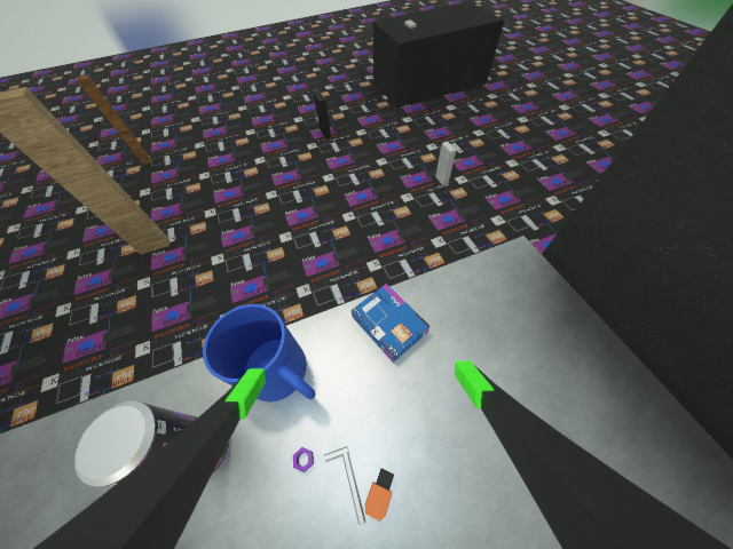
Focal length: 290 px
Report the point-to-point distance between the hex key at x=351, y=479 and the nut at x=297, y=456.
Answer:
5.9 centimeters.
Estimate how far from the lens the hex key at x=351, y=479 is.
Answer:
29.4 centimeters.
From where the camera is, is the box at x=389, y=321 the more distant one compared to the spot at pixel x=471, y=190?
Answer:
No.
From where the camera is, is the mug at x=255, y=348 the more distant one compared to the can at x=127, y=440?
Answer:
Yes.
